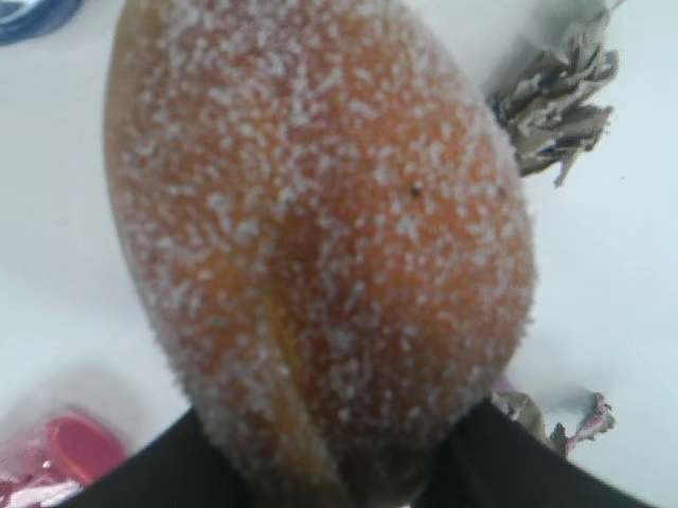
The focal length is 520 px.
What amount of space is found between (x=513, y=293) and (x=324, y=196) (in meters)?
0.029

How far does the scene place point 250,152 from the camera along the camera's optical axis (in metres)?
0.059

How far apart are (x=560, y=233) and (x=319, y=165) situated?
125mm

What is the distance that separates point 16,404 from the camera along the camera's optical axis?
159mm

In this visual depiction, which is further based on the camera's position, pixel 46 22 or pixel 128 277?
pixel 128 277

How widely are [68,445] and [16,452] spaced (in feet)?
0.052

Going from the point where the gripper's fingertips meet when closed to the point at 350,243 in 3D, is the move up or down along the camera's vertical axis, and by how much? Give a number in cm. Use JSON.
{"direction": "up", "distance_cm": 2.4}

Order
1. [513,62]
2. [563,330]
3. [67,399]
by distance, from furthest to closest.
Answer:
[563,330] → [67,399] → [513,62]

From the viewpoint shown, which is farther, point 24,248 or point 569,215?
point 569,215

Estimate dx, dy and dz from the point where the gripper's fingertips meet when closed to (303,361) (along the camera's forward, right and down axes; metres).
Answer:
(-0.060, -0.003, -0.011)

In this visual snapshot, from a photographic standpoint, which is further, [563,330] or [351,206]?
[563,330]

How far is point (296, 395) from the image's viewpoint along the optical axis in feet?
0.198

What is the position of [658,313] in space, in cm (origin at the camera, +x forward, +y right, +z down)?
(18.5, 11.2, 2.8)

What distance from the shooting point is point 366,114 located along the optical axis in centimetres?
6.2

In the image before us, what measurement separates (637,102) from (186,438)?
0.144m

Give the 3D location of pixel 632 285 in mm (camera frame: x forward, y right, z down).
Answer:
(178, 99, 18)

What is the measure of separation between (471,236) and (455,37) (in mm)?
83

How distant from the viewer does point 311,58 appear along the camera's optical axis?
6.1 cm

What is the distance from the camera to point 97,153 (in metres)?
0.130

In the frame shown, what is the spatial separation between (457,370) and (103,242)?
109 millimetres

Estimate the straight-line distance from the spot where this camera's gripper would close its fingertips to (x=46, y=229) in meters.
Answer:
0.082

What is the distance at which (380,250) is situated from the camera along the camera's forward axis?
6.2 centimetres

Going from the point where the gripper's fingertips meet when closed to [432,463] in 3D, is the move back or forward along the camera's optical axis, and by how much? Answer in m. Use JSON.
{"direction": "back", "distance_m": 0.048}

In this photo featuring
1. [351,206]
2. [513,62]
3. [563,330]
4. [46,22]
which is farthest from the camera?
[563,330]

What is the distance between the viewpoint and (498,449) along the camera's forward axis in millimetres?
72

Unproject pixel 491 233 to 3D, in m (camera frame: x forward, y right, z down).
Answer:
(0.067, 0.019, 0.000)

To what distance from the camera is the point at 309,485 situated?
61mm
